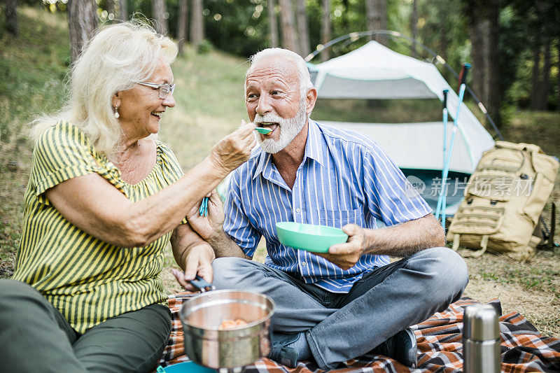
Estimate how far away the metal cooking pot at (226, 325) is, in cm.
142.7
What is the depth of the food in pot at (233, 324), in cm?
163.7
